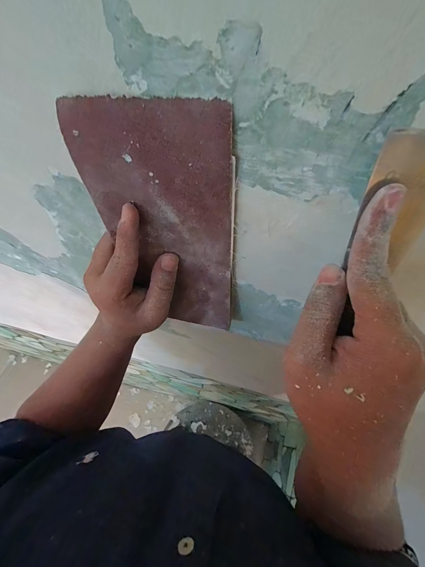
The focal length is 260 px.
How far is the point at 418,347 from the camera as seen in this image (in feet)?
0.419

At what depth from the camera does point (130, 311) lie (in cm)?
23.5

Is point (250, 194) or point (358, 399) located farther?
point (250, 194)

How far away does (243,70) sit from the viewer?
0.117m

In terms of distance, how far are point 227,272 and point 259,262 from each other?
32 mm

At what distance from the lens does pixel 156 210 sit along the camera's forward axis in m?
0.192

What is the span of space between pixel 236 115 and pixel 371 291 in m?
0.115

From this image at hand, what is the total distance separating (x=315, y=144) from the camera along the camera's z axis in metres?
0.138

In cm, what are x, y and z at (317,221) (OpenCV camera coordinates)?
(7.3, -4.2, 17.9)

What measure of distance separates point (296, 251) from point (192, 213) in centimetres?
8.8

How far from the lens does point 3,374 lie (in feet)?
5.762

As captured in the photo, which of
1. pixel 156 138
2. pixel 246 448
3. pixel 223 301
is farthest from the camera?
pixel 246 448

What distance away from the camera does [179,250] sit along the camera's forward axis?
23.2cm

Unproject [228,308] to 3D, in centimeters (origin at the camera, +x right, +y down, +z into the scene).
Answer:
(1.9, 2.9, 29.1)

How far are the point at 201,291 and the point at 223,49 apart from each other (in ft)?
0.646

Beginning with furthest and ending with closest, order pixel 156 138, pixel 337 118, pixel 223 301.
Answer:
1. pixel 223 301
2. pixel 156 138
3. pixel 337 118

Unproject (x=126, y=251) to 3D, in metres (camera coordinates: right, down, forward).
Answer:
(-0.066, -0.025, 0.201)

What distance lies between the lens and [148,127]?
0.474ft

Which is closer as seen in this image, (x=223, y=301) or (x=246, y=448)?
(x=223, y=301)

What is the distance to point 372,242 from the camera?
0.134 meters

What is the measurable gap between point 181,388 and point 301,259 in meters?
1.239

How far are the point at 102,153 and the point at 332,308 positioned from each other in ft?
0.545

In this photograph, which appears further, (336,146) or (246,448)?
(246,448)
